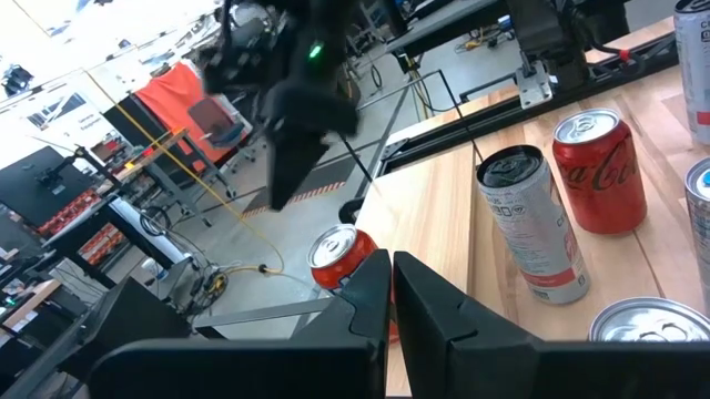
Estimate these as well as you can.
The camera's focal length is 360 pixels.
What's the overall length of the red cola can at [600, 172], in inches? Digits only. 5.1
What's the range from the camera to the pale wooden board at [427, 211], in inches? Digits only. 20.2
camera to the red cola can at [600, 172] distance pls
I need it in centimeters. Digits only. 33.0
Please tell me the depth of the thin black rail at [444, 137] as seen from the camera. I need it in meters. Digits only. 0.722
